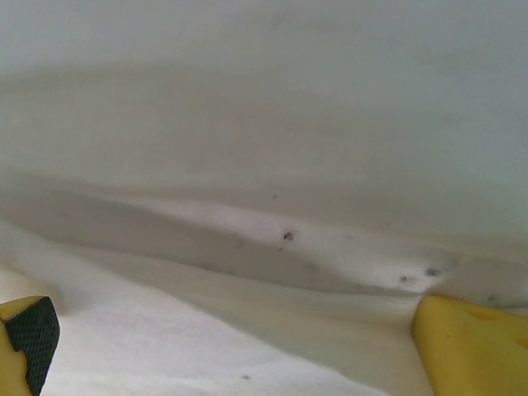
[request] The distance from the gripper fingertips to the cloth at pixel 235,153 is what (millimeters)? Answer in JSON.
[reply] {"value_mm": 44}
